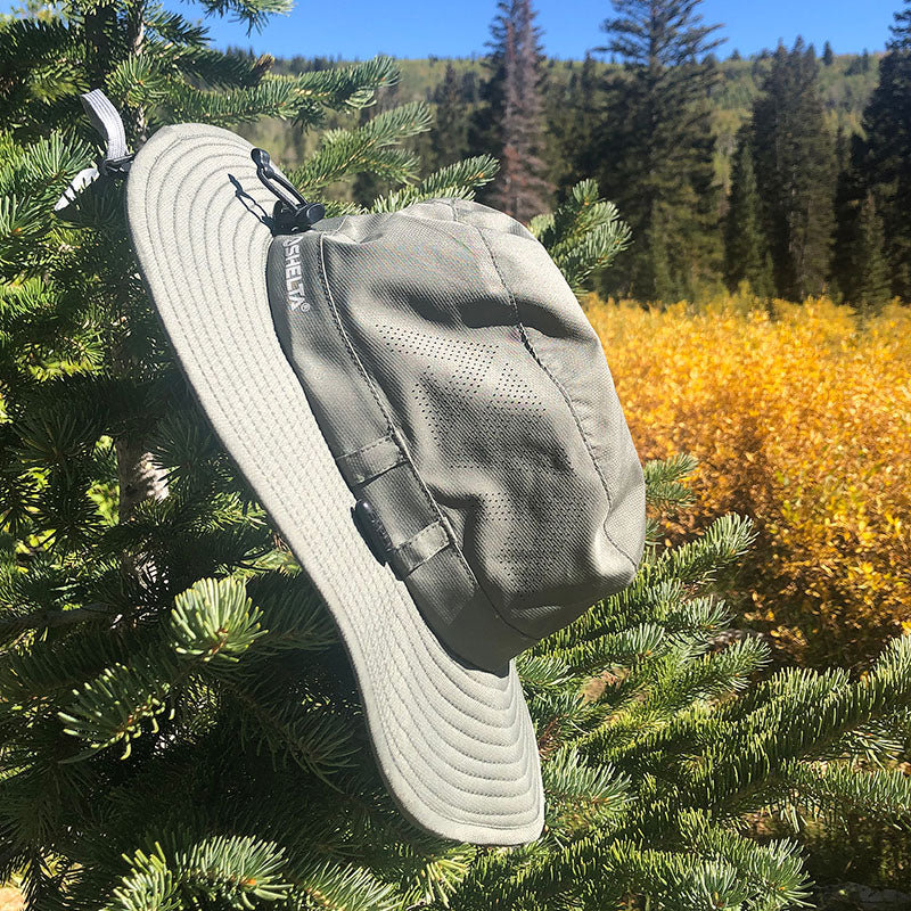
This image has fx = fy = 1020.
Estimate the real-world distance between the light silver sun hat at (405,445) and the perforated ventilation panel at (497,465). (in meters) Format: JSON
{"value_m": 0.044}
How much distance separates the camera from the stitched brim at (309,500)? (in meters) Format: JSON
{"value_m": 0.438}
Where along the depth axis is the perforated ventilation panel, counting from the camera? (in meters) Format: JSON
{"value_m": 0.482}
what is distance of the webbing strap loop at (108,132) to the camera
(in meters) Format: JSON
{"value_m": 0.511}
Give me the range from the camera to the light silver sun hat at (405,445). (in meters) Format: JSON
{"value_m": 0.475}
